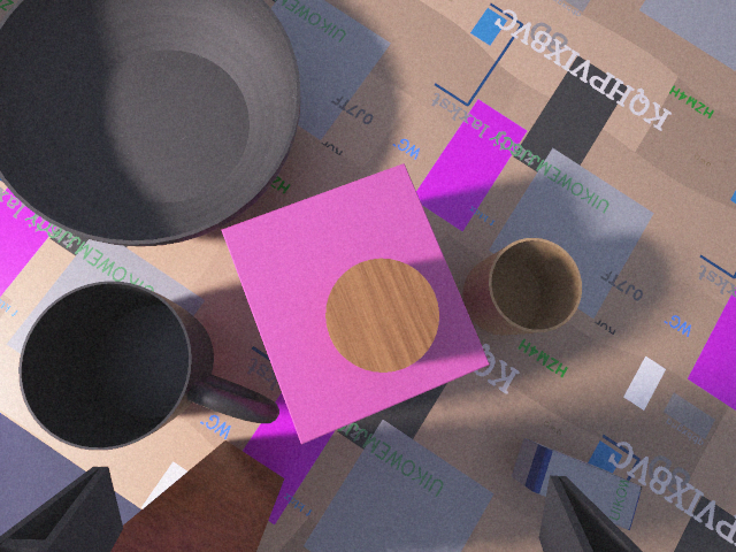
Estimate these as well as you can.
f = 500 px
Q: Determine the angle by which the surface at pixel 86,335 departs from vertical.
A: 6°.
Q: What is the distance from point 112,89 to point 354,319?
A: 0.225 meters.
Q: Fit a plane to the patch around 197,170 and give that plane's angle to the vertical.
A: 90°.
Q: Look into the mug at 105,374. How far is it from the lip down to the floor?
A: 0.058 meters.
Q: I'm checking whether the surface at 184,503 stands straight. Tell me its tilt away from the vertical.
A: 0°.
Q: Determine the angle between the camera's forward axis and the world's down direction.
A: 9°.
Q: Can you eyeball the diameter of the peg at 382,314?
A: 0.045 meters.
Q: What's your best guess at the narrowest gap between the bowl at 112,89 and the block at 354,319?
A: 0.013 meters.
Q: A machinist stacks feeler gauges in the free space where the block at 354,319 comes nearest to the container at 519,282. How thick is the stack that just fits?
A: 0.020 meters.
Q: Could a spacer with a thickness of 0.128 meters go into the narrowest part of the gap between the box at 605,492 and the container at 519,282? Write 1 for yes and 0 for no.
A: 0
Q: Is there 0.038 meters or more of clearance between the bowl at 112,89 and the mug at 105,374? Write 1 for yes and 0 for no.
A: 0
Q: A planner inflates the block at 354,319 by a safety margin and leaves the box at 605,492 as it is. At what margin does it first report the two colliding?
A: 0.060 meters.
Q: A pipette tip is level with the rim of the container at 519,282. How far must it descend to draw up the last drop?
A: 0.047 meters.
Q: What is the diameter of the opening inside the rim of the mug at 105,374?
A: 0.071 meters.
